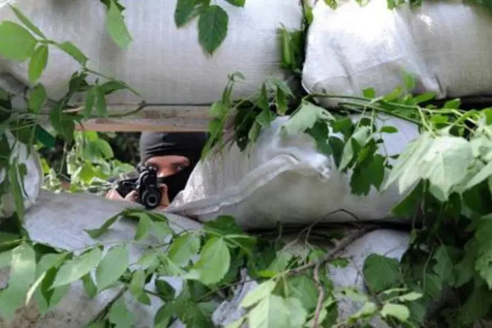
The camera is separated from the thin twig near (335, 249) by 2.63 m.
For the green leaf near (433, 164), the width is 0.11 m.
